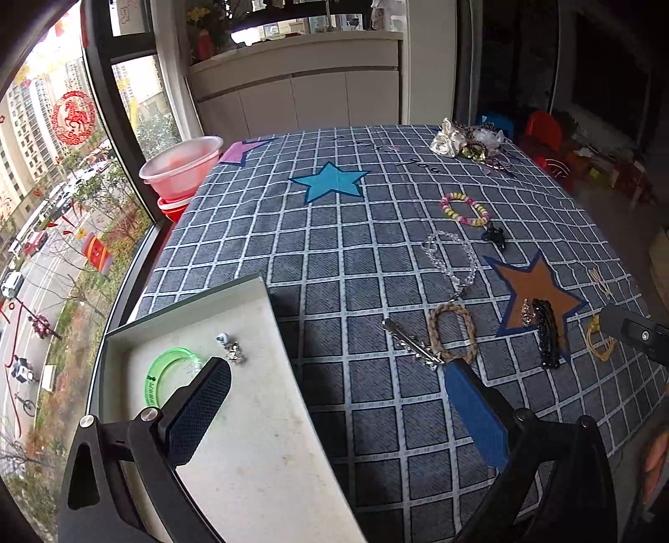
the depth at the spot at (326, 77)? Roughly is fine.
~103 centimeters.
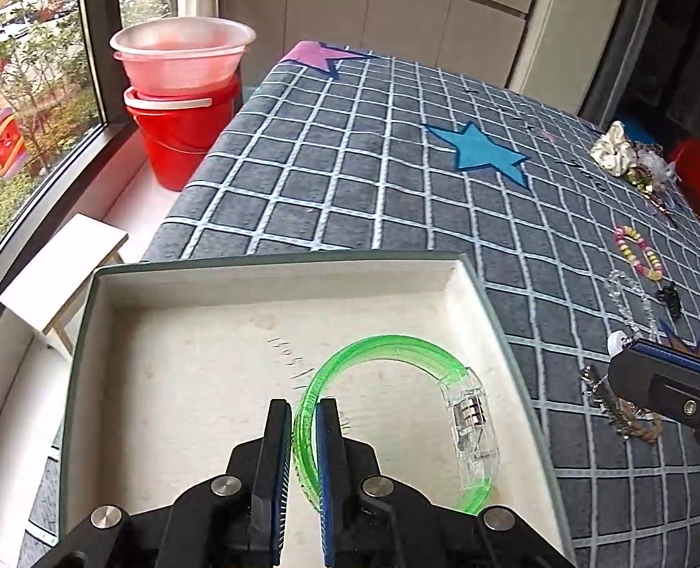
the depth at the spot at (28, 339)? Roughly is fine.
~68 centimeters.
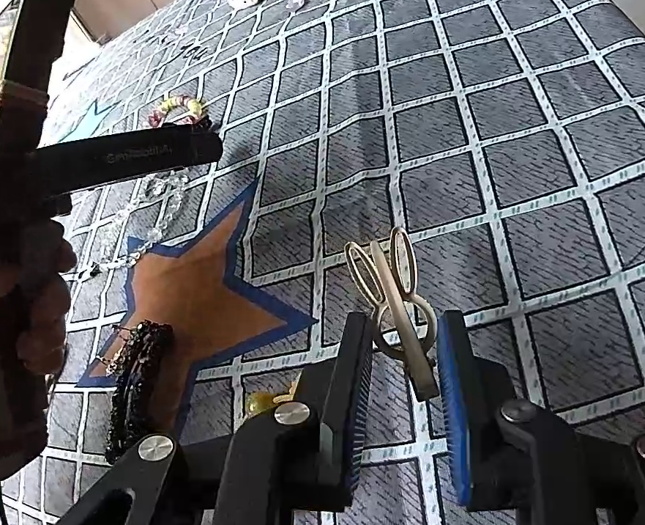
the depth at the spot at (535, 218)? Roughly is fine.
~16 centimeters.
